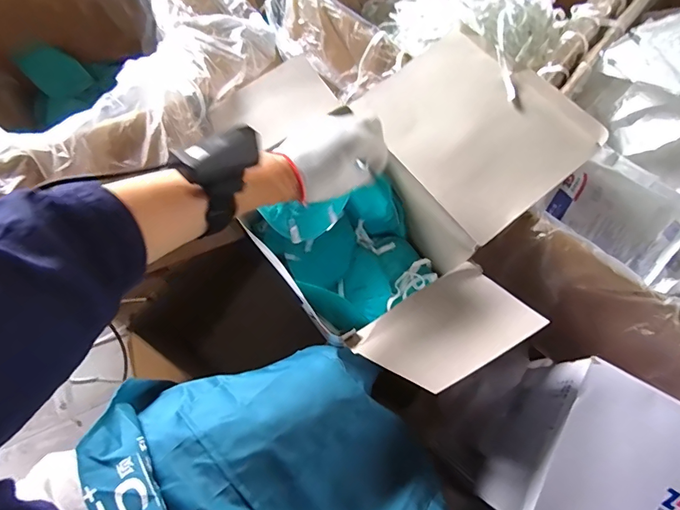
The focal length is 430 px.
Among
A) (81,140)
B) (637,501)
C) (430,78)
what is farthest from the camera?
(430,78)

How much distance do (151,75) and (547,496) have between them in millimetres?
657

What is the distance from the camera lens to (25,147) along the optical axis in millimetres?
534

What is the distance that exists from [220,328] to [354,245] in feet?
1.412

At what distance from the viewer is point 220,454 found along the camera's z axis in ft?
1.473

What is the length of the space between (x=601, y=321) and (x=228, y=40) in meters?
0.614

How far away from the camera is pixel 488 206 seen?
52.7 cm

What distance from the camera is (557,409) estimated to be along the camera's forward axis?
48.5cm

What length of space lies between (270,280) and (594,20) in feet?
2.398

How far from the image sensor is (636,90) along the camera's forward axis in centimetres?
58.5

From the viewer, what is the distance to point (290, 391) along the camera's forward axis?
1.621 ft

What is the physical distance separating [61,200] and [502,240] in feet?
1.465

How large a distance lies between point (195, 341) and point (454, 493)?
1.897 feet

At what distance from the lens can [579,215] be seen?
57.2 centimetres

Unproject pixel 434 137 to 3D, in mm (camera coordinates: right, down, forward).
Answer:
(121, -151, 558)

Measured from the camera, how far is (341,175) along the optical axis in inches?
17.61

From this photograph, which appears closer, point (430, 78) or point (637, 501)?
point (637, 501)

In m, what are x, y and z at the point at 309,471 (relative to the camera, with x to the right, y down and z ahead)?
(-0.034, 0.240, 0.480)

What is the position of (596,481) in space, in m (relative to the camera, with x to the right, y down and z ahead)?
(0.262, 0.232, 0.442)

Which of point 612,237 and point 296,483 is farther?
point 612,237

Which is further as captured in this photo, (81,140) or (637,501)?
(81,140)

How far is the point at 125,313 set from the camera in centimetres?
65.0

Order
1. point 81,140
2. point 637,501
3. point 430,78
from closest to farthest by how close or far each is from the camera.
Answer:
1. point 637,501
2. point 81,140
3. point 430,78
